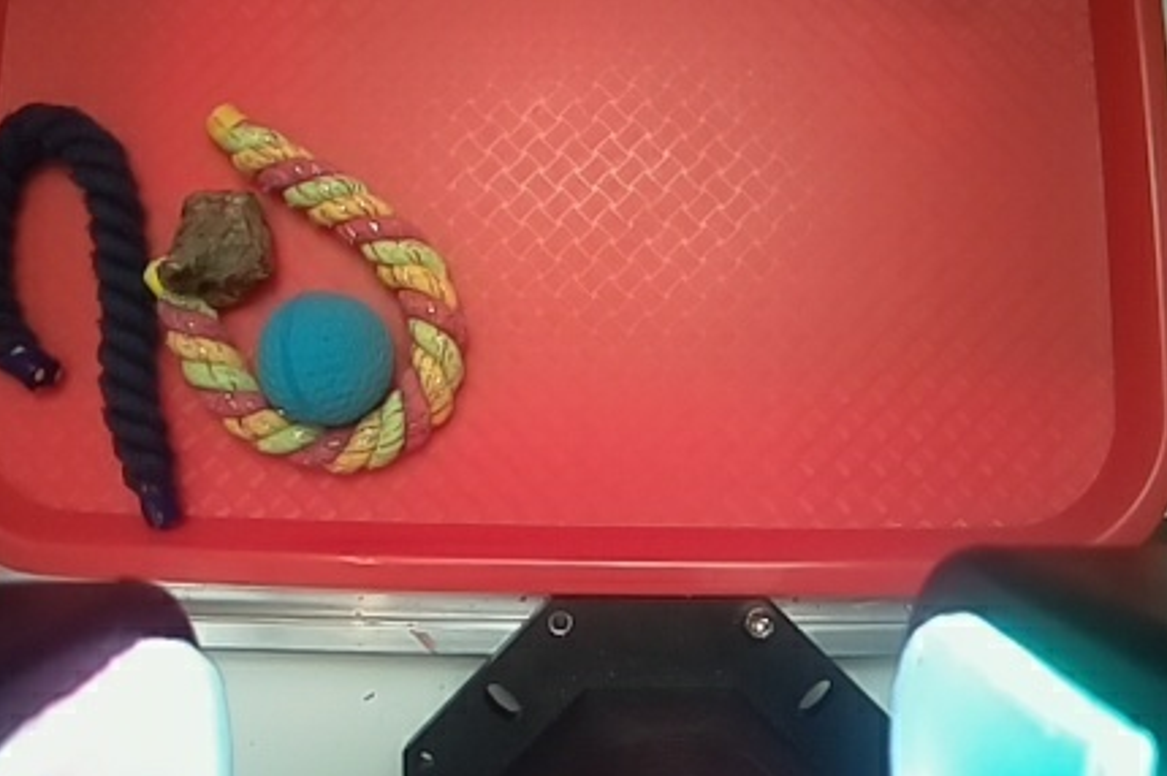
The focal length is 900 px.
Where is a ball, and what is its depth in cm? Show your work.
Position in the image: (324, 356)
Opposite edges: (259, 359), (392, 359)
Apparent size = 392 - 259 = 133 px
Physical size ≈ 4.0 cm
Depth = focal length · physical size / apparent size = 900 · 4.0 / 133 = 27.1 cm
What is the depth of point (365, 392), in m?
0.269
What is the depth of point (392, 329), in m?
0.294
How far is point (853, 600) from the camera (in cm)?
27.9
